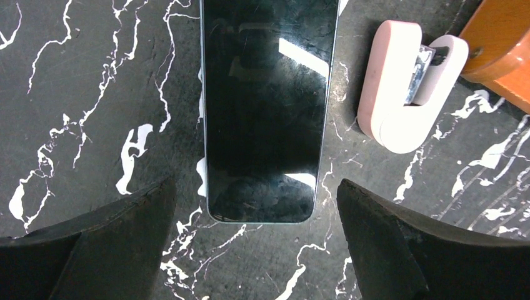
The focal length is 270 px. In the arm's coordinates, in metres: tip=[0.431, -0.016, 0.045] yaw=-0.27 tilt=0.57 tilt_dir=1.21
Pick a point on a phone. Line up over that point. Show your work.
Phone: pixel (267, 37)
Where the gripper would land: (254, 170)
Offset right in the picture ≈ 0.007 m
Offset up in the picture ≈ 0.078 m
Picture right, in the arm's axes = (cos(yaw), sin(yaw)) = (cos(-0.27), sin(-0.27)) = (0.964, -0.267)
Picture up, in the arm's axes = (-sin(yaw), cos(yaw)) = (0.267, 0.964)
Move = offset right · picture right + offset up · picture up = 0.007 · (0.964, -0.267) + 0.078 · (0.267, 0.964) = (0.028, 0.073) m
Goal = tip + move = (0.431, -0.016) + (0.028, 0.073) = (0.459, 0.057) m
Distance to move = √(0.028² + 0.073²) = 0.078 m
Lined up to begin with (within 0.02 m)? 0.078 ≥ 0.02, so no
